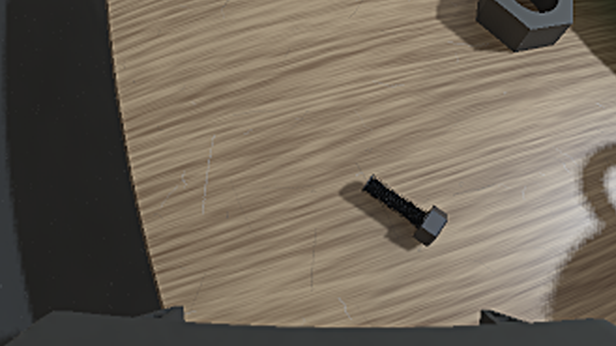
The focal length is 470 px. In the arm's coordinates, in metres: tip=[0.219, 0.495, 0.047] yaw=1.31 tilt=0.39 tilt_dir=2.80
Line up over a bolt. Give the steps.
Bolt: at (409, 210)
Where the gripper would land: (330, 317)
Offset right in the image: about 0.027 m
Offset up in the image: about 0.038 m
Image right, in the arm's axes = (cos(yaw), sin(yaw)) = (cos(1.31), sin(1.31)) = (0.258, 0.966)
Image up, in the arm's axes = (-sin(yaw), cos(yaw)) = (-0.966, 0.258)
Move = offset right * image right + offset up * image up = 0.027 * (0.258, 0.966) + 0.038 * (-0.966, 0.258) = (-0.030, 0.036) m
Goal = tip + move = (0.219, 0.495) + (-0.030, 0.036) = (0.189, 0.531) m
Length of the move = sqrt((-0.030)^2 + 0.036^2) = 0.047 m
Already lined up (within 0.02 m)? 0.047 >= 0.02, so no
